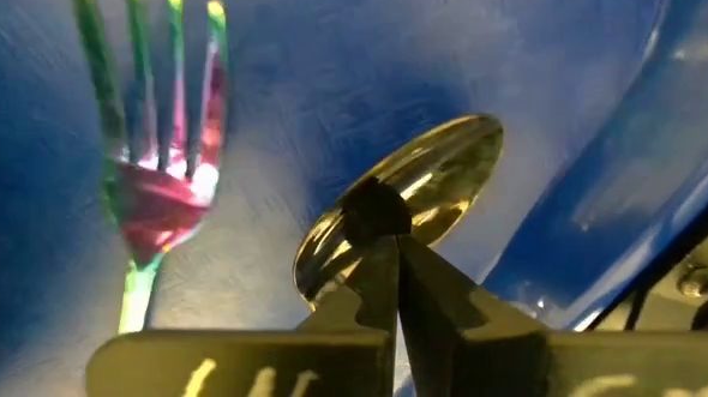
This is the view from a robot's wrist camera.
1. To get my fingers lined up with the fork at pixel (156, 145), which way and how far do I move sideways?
5.5 cm left
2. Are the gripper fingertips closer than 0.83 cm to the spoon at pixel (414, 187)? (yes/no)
No
